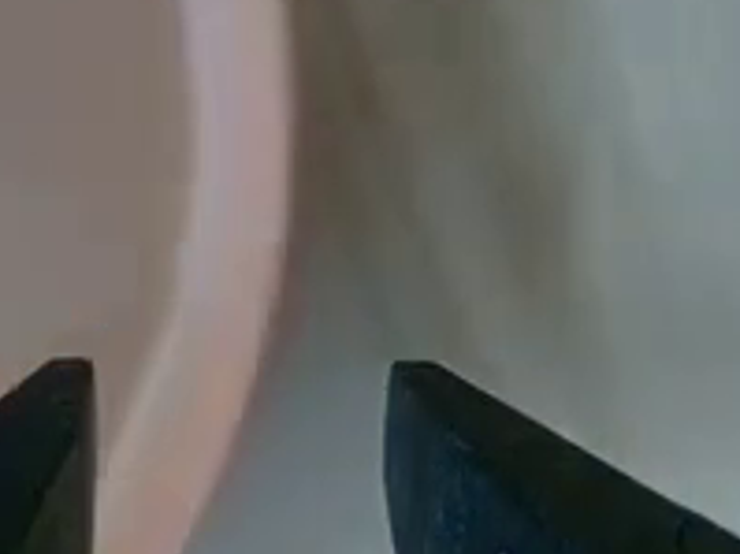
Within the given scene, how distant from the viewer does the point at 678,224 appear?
14.1 centimetres

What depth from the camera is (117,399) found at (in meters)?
0.14

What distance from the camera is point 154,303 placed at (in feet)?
0.46

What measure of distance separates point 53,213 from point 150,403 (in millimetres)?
26

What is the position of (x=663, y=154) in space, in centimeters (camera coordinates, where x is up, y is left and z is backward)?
(1.4, -3.1, -14.0)

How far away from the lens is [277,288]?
140 mm

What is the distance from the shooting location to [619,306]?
143 millimetres

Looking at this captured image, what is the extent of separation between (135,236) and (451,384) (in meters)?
0.05

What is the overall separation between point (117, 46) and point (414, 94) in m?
0.03

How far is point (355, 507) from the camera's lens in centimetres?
14.7

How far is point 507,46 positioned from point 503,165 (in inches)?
0.52

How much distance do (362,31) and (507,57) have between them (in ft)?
0.05

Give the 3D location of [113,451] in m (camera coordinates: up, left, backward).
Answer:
(-0.021, 0.031, -0.144)

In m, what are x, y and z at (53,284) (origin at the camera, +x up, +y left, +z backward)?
(-0.001, 0.038, -0.141)

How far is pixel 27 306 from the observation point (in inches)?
5.55

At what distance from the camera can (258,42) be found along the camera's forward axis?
0.445 ft

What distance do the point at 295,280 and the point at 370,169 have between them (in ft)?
0.05

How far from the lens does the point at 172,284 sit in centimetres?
14.1
